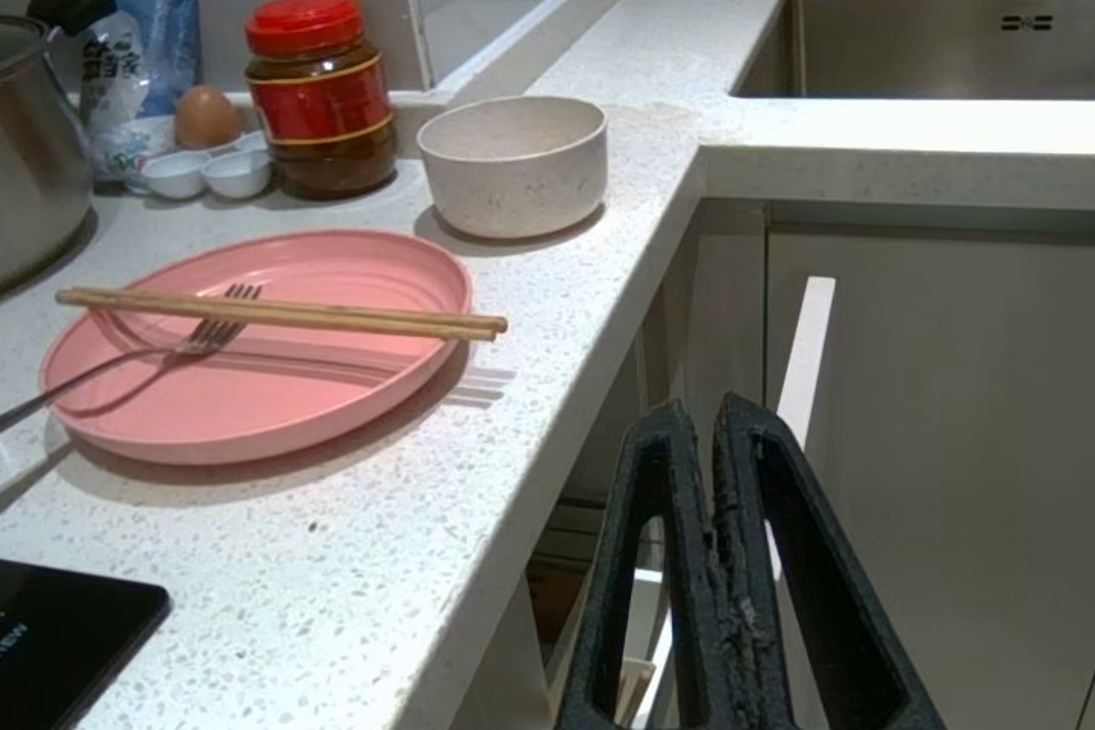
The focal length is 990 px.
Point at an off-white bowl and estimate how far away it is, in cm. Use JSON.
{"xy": [511, 166], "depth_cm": 55.7}
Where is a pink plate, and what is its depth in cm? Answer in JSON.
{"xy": [258, 352], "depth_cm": 49.4}
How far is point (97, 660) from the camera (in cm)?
33.5
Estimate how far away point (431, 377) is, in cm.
45.2
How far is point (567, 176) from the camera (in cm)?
57.3
